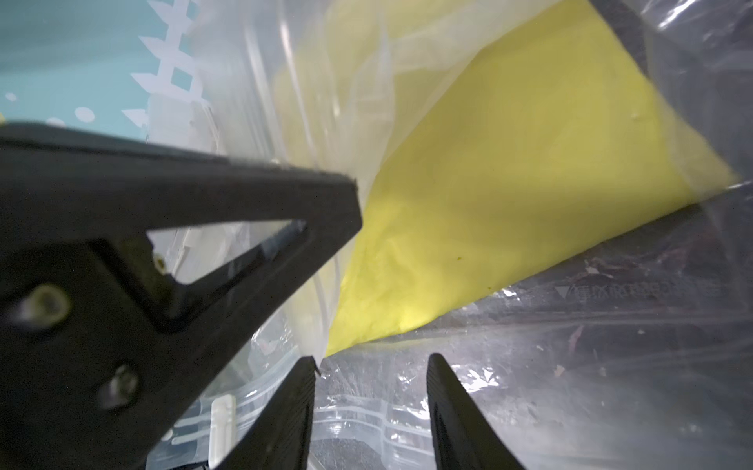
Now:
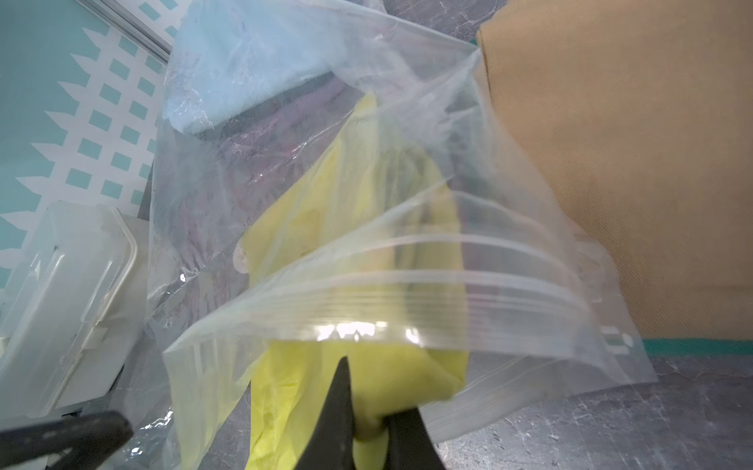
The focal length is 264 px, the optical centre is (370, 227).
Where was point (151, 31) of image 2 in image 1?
out of view
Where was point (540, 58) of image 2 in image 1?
out of view
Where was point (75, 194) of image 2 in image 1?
[179, 95]
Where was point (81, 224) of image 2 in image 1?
[172, 116]
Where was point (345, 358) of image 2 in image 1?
moved
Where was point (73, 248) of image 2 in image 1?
[162, 139]
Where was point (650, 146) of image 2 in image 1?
out of view
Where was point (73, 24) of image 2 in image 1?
out of view
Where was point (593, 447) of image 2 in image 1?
out of view
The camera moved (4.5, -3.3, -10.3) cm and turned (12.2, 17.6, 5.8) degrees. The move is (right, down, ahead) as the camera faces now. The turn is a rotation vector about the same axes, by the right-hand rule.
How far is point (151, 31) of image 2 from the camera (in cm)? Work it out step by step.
Match in image 1: out of view, so can't triangulate
Depth ≈ 59.8 cm
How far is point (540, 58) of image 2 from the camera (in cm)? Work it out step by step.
Match in image 1: out of view, so can't triangulate
Depth ≈ 19.8 cm
